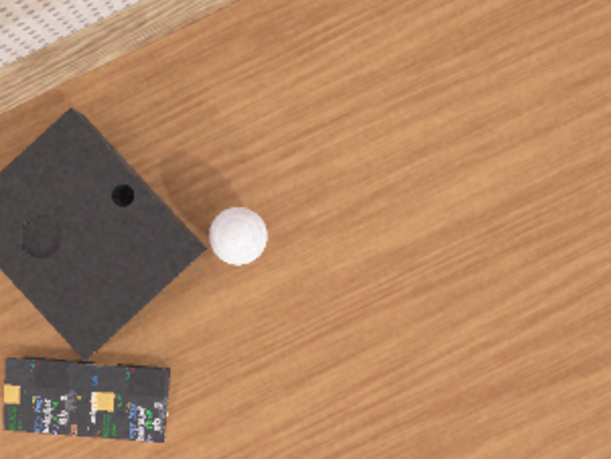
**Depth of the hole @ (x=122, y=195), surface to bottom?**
~0.027 metres

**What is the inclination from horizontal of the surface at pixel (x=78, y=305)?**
~0°

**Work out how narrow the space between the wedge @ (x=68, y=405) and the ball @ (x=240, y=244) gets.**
~0.088 metres

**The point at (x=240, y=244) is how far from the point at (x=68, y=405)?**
~0.173 metres

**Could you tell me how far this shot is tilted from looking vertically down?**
~4°

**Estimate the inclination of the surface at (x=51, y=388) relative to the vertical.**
~82°

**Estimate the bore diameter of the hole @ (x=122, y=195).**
~0.015 metres

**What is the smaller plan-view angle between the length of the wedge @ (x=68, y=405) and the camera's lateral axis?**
~4°

